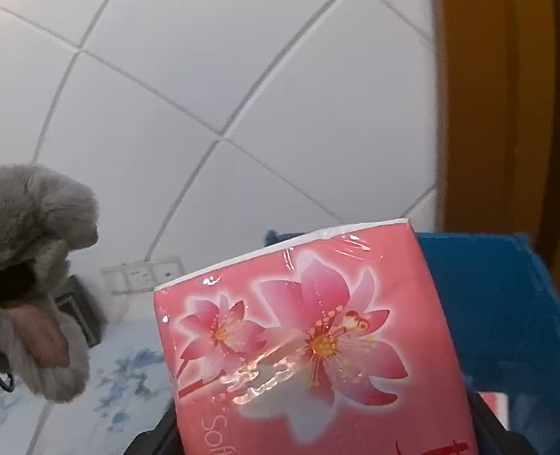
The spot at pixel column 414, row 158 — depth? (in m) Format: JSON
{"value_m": 0.702}

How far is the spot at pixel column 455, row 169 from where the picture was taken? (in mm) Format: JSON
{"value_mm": 589}

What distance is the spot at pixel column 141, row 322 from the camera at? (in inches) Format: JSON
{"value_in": 36.5}

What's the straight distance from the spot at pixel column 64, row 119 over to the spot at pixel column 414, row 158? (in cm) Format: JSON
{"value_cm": 80.9}

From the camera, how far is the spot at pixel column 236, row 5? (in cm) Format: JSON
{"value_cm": 60.5}

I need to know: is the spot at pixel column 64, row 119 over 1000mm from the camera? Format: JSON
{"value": false}

